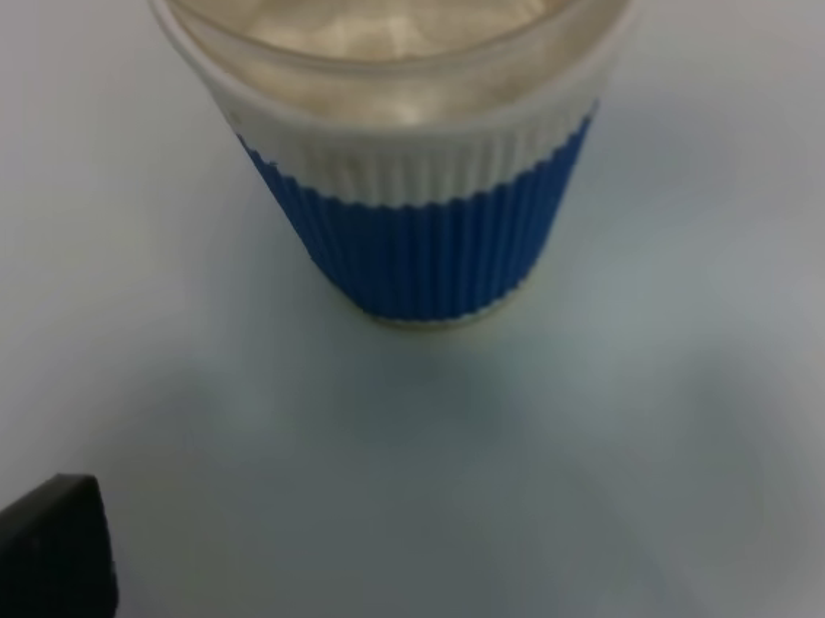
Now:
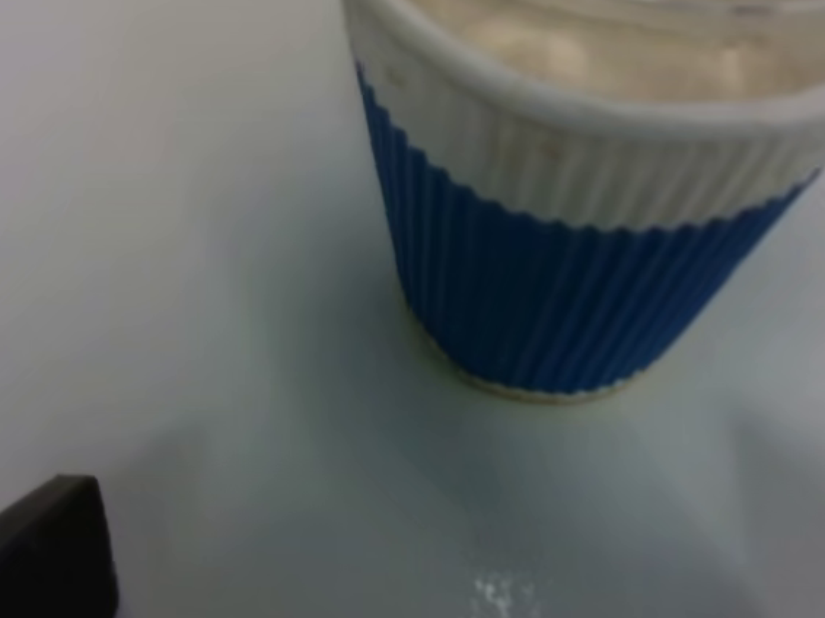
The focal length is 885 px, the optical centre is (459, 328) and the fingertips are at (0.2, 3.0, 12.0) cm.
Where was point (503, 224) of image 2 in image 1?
[343, 212]
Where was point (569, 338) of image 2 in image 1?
[432, 280]
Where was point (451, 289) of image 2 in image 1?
[331, 255]
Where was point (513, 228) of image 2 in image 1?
[352, 213]
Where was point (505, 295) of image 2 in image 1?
[368, 257]
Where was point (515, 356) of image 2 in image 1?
[396, 299]
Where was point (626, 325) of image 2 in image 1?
[471, 262]
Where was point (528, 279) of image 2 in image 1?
[379, 244]
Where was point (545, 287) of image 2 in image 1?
[394, 248]
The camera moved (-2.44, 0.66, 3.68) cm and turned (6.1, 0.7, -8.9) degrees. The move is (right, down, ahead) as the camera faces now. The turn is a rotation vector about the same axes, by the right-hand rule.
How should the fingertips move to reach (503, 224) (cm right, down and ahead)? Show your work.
Same point in image 1: (343, 212)
Lens distortion: small
Without the rotation = (343, 212) rotated by (-6.1, -0.7, 8.9) degrees = (345, 289)
Shift in x = 345 - 503 = -158 px
Pixels from centre = 345 - 459 = -114 px
Depth = (focal length * move right - pixels from centre * move ahead) / shift = (885 * (-2.44) - (-114) * 3.68) / (-158) = (-2159.4 - (-419.52)) / (-158) = -1739.88 / (-158) = 11.0 cm
Right of the camera = (x - centre x) * depth / focal length = (503 - 459) * 11.0 / 885 = 0.5 cm
Down from the camera = (y - centre y) * depth / focal length = (224 - 328) * 11.0 / 885 = -1.3 cm
Offset = (right, down, depth) - fingertips = (0.5, -1.3, 11.0) - (0.2, 3.0, 12.0) = (0.3, -4.3, -1.0) cm
If I closed now, would that point be between the fingertips? no
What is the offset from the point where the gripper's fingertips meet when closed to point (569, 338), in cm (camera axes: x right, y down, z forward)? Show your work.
Same point in image 1: (432, 280)
Lens distortion: small
Without the rotation = (432, 280) rotated by (-6.1, -0.7, 8.9) degrees = (422, 369)
Shift in x = 422 - 569 = -147 px
Pixels from centre = 422 - 459 = -37 px
Depth = (focal length * move right - pixels from centre * move ahead) / shift = (885 * (-2.44) - (-37) * 3.68) / (-147) = (-2159.4 - (-136.16)) / (-147) = -2023.24 / (-147) = 13.8 cm
Right of the camera = (x - centre x) * depth / focal length = (569 - 459) * 13.8 / 885 = 1.7 cm
Down from the camera = (y - centre y) * depth / focal length = (338 - 328) * 13.8 / 885 = 0.2 cm
Offset = (right, down, depth) - fingertips = (1.7, 0.2, 13.8) - (0.2, 3.0, 12.0) = (1.5, -2.8, 1.8) cm
If I closed now, would that point be between the fingertips? no
